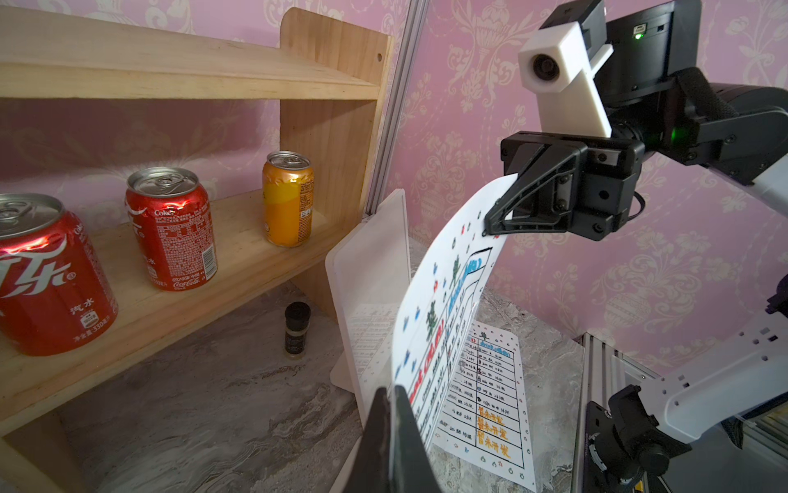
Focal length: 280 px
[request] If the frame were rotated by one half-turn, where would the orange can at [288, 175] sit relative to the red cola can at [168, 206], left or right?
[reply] Left
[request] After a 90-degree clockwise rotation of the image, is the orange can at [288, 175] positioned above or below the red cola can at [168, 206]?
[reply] Below
